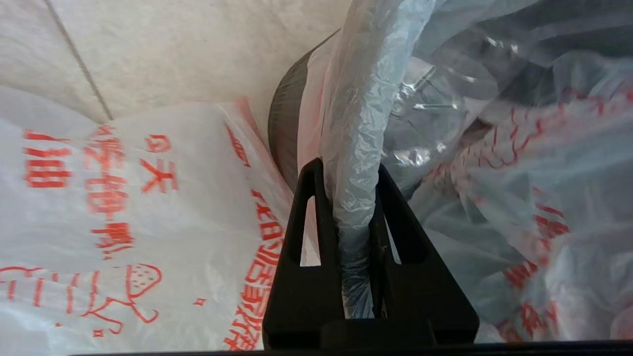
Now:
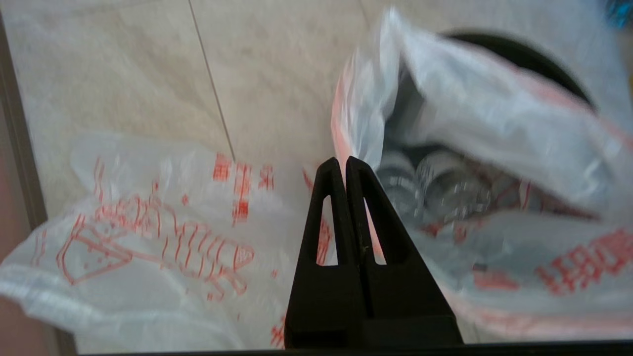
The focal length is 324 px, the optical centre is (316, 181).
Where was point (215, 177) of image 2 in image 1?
[37, 185]
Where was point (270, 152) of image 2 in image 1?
[165, 76]
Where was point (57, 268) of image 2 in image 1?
out of view
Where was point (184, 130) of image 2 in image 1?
out of view
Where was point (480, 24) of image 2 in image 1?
out of view
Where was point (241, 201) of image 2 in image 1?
[111, 223]
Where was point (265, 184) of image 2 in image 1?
[157, 180]
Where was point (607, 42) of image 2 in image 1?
out of view
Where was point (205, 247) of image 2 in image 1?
[67, 276]
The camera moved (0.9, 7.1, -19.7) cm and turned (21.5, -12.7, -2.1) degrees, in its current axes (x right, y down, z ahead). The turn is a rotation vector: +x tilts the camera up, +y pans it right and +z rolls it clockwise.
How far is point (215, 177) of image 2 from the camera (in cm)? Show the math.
Same point in image 1: (37, 185)
Lens distortion: small
Without the rotation = (37, 185) rotated by (-21.5, 12.7, 2.1) degrees = (128, 295)
Shift in y = 295 - 177 = 118 px
Pixels from centre = 295 - 181 = 114 px
Depth = (focal length * move down - pixels from centre * move ahead) / shift = (324 * 7.1 - 114 * (-19.7)) / 118 = (2300.4 - (-2245.8)) / 118 = 4546.2 / 118 = 38.5 cm
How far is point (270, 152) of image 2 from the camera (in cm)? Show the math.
Same point in image 1: (165, 76)
Lens distortion: small
Without the rotation = (165, 76) rotated by (-21.5, 12.7, 2.1) degrees = (252, 201)
Shift in y = 201 - 152 = 49 px
Pixels from centre = 201 - 181 = 20 px
Depth = (focal length * move down - pixels from centre * move ahead) / shift = (324 * 7.1 - 20 * (-19.7)) / 49 = (2300.4 - (-394)) / 49 = 2694.4 / 49 = 55.0 cm
